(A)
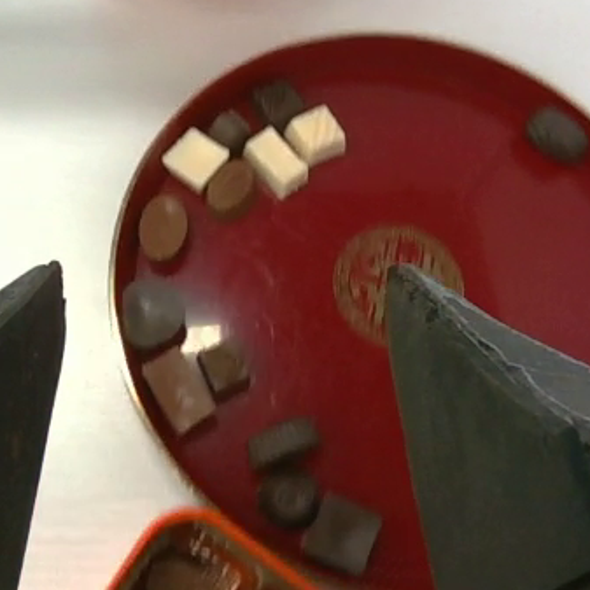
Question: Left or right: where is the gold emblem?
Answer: Right

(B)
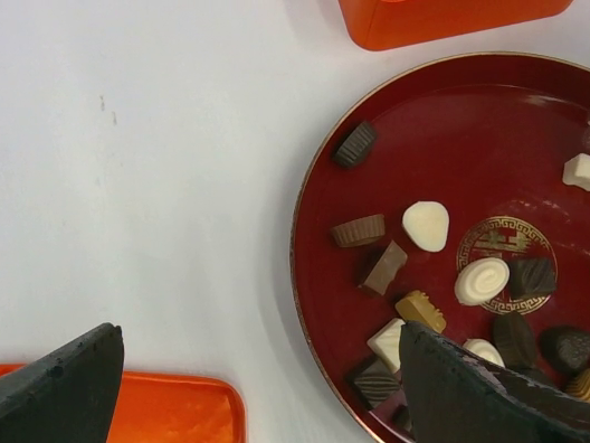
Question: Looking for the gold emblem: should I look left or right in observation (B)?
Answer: Right

